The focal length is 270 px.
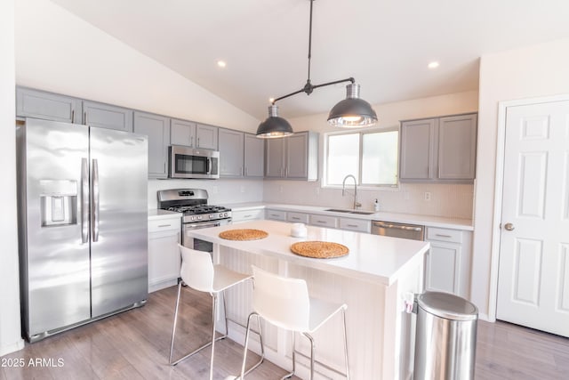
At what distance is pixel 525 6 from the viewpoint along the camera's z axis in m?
2.09

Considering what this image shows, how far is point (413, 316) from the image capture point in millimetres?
1790

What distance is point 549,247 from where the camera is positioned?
7.88 ft

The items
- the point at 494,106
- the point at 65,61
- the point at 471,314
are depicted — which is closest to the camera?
the point at 471,314

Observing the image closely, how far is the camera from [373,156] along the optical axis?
4.11 m

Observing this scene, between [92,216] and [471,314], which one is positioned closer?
[471,314]

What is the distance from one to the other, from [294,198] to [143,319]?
3.04m

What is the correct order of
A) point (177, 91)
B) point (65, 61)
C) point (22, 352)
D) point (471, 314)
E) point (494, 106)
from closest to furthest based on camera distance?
point (471, 314) → point (22, 352) → point (494, 106) → point (65, 61) → point (177, 91)

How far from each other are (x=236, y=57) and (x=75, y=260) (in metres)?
2.81

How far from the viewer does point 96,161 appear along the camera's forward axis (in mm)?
2436

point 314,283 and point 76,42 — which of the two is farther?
point 76,42

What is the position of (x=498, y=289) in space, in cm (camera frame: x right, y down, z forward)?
(211, 98, 263)

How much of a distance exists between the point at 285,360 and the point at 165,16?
3.48m

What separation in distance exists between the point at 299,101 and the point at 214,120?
1.46 metres

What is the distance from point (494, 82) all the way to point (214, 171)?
3.55 meters

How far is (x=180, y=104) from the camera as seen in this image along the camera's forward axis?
408 cm

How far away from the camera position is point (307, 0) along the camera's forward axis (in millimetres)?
2381

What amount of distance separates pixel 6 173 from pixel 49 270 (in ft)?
2.73

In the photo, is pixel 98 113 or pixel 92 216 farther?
pixel 98 113

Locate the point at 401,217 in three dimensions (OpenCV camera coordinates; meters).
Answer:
(1.45, 0.34, 3.30)

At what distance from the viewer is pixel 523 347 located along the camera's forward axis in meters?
2.23

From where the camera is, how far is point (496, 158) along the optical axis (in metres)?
2.59

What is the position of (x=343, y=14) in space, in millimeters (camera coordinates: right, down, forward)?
(545, -1616, 2459)
